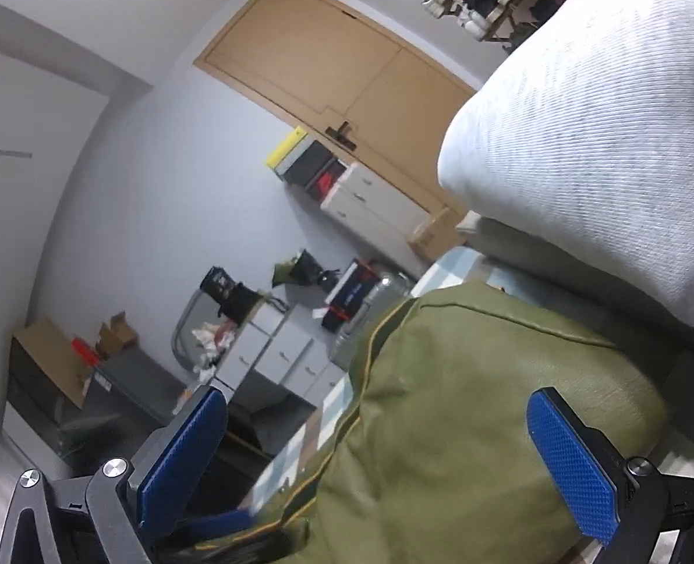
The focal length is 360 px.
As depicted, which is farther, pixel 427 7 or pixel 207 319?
pixel 207 319

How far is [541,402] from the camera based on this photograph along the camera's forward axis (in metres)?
0.095

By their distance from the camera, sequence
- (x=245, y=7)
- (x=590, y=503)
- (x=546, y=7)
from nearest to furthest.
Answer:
(x=590, y=503)
(x=546, y=7)
(x=245, y=7)

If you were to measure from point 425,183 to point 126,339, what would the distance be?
2.296 metres

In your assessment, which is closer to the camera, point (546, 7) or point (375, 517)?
point (375, 517)

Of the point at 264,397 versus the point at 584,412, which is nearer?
the point at 584,412

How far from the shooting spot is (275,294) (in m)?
2.102

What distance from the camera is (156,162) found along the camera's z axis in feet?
6.803

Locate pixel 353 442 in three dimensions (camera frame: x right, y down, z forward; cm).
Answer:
(0.3, 10.9, 22.9)

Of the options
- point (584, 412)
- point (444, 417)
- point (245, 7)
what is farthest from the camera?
point (245, 7)

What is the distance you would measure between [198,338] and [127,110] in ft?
5.585

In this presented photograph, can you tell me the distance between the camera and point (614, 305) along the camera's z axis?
0.165 meters

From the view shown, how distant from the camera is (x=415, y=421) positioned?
0.172 meters

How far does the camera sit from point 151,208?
6.974ft

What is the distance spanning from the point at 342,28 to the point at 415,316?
233.7cm

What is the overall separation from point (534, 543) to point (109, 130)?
9.545 feet

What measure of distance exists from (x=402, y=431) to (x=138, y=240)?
2.499 metres

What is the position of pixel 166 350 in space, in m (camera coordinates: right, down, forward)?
(-1.286, 0.476, 2.293)

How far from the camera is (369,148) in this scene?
201.1 centimetres

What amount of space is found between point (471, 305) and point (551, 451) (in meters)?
0.106

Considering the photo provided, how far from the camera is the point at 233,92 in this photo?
199.2cm

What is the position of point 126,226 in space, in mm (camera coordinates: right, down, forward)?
(-1548, -386, 2152)

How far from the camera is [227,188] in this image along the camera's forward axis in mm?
2086
